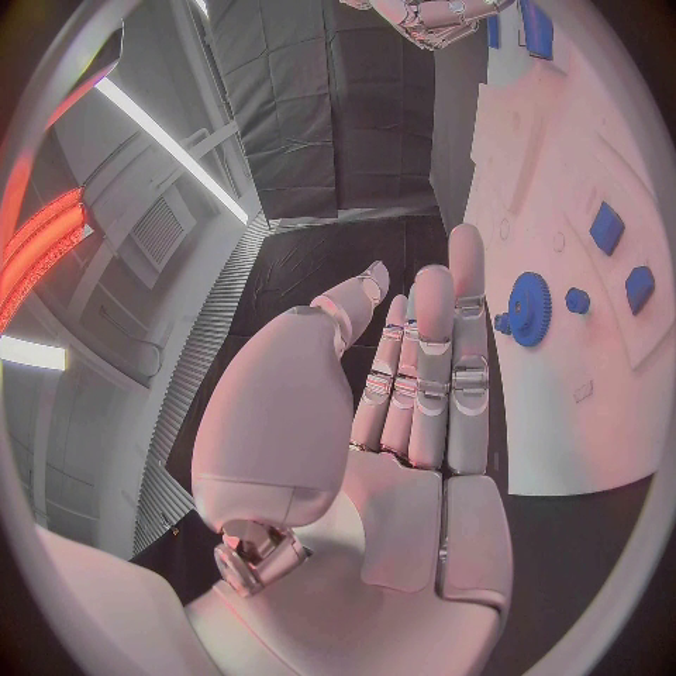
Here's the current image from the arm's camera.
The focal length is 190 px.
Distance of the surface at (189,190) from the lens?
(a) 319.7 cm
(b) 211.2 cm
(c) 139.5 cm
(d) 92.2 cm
(c)
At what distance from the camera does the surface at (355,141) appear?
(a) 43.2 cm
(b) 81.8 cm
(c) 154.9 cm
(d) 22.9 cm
(b)
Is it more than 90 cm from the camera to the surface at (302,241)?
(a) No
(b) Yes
(b)
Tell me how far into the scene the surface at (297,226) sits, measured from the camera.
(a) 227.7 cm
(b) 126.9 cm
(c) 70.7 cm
(b)
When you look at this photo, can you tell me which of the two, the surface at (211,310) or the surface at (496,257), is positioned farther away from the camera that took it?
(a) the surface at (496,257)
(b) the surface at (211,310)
(b)
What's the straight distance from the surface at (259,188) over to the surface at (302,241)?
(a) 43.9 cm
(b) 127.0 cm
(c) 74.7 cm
(a)
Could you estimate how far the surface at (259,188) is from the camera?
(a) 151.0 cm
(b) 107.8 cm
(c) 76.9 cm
(b)
